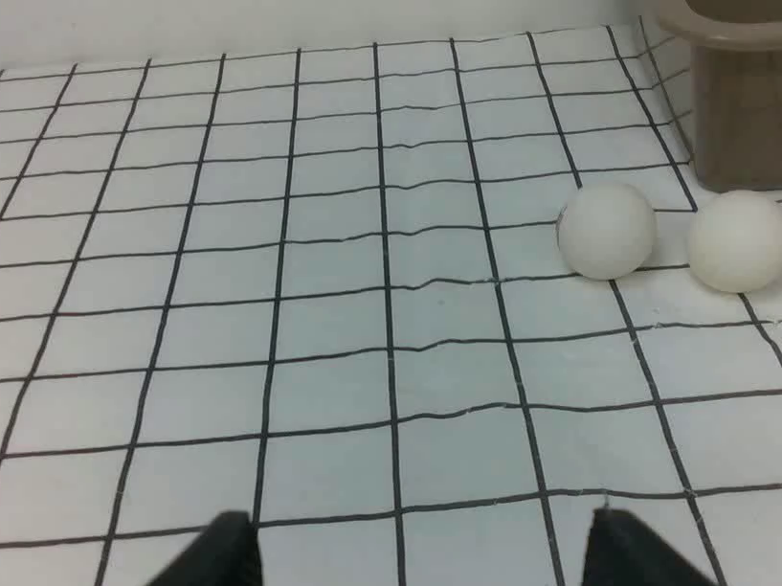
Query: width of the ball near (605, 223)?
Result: ~3.8 cm
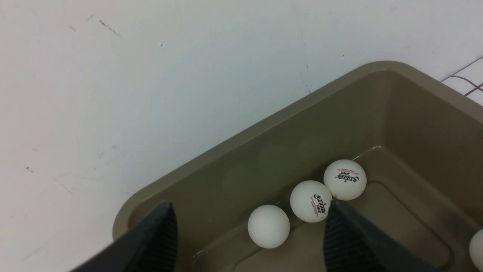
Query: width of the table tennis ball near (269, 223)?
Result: ~3.7 cm
